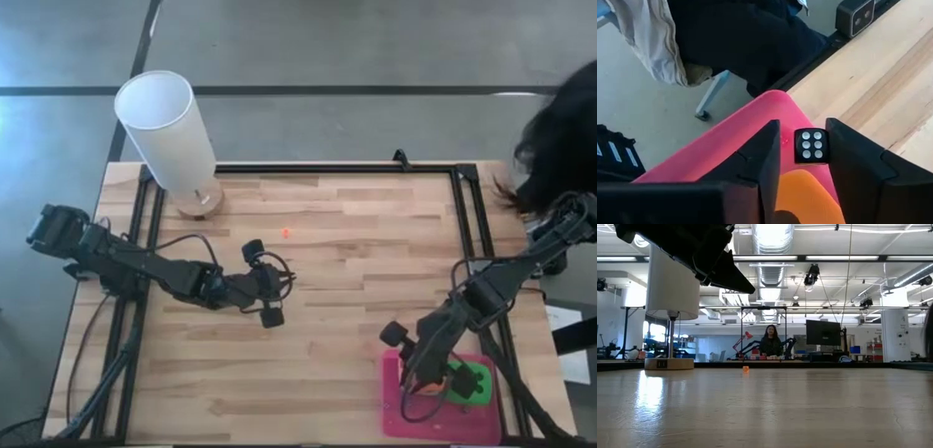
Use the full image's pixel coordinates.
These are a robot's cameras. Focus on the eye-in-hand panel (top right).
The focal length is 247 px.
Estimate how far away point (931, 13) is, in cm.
35.1
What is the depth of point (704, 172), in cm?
28.0
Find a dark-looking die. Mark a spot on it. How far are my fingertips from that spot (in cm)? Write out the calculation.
Where the fingertips would meet: at (808, 133), depth ≈ 10.9 cm
Dark-looking die: at (812, 145), depth ≈ 9.9 cm
Ahead = object depth - fingertip depth = 9.9 - 10.9 = -1.0 cm
Right of the fingertips ≈ 0.1 cm
Down from the fingertips ≈ 0.3 cm
Total distance = √(ahead² + right² + down²) = √((-1.0)² + 0.1² + 0.3²) = 1.0 cm
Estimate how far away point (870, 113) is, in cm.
29.4
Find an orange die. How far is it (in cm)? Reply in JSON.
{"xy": [801, 198], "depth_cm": 11.9}
